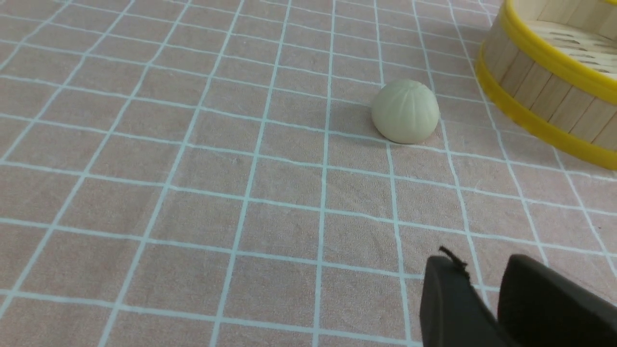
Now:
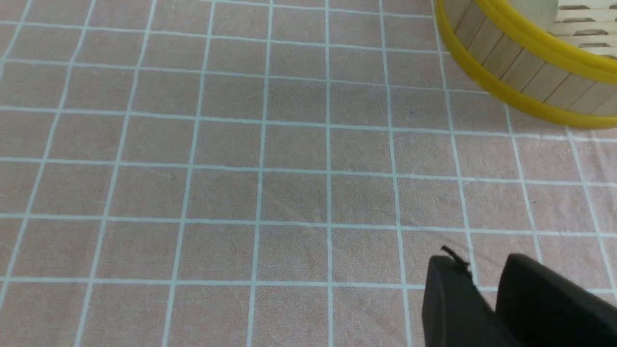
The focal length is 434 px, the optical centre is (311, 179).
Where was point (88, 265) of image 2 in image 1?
[143, 225]
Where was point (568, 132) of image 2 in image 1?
[616, 176]
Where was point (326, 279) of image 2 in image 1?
[396, 270]
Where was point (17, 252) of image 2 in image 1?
[68, 204]
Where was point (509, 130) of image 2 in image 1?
[561, 167]
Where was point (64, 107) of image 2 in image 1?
[137, 95]
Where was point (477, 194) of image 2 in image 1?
[542, 214]
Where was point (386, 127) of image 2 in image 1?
[444, 150]
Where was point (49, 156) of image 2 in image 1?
[115, 130]
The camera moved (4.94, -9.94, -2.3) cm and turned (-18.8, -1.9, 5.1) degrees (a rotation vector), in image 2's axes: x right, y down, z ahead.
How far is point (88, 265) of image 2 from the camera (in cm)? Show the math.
Same point in image 1: (143, 225)
Lens distortion: small
Corrected for the turn = (143, 225) rotated by (18.8, 1.9, -5.1) degrees = (156, 96)
Shift in y = 96 - 265 = -169 px
Pixels from centre = 96 - 179 = -83 px
Depth = (focal length × move down - pixels from centre × move ahead) / shift = (434 × (-9.94) - (-83) × (-2.3)) / (-169) = (-4313.96 - 190.9) / (-169) = -4504.86 / (-169) = 26.7 cm
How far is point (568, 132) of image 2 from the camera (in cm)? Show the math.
Same point in image 1: (616, 176)
Lens distortion: small
Corrected for the turn = (616, 176) rotated by (18.8, 1.9, -5.1) degrees = (653, -6)
Shift in y = -6 - 132 = -138 px
Pixels from centre = -6 - 179 = -185 px
Depth = (focal length × move down - pixels from centre × move ahead) / shift = (434 × (-9.94) - (-185) × (-2.3)) / (-138) = (-4313.96 - 425.5) / (-138) = -4739.46 / (-138) = 34.3 cm
